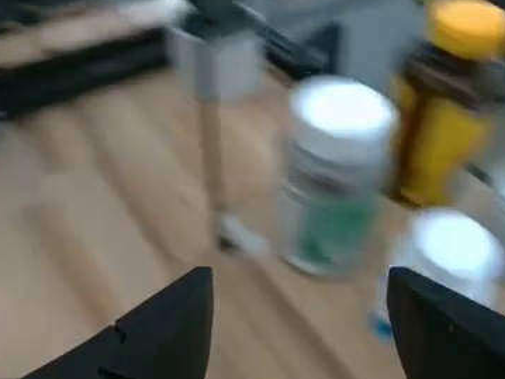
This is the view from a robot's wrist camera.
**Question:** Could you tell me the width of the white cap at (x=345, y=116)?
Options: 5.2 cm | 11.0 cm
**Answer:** 5.2 cm

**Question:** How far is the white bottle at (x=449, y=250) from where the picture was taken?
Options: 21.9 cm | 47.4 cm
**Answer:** 21.9 cm

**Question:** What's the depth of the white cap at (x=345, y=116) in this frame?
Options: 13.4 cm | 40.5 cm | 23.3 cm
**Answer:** 23.3 cm

